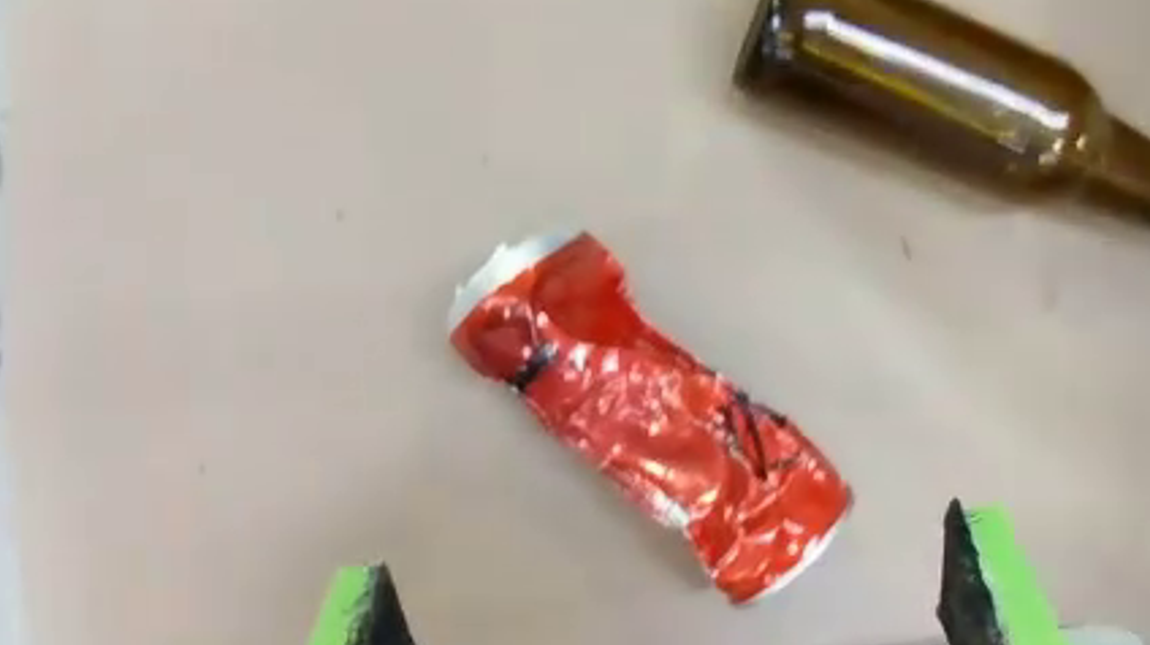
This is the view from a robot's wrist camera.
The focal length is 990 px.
Estimate the physical length of the crushed red can at (717, 467) from the picture. A rough figure will do. 12 cm.
How wide does the crushed red can at (717, 467) measure? A rough figure will do. 4 cm.
What distance separates the crushed red can at (717, 467) from the camera? A rough figure will do. 27 cm.
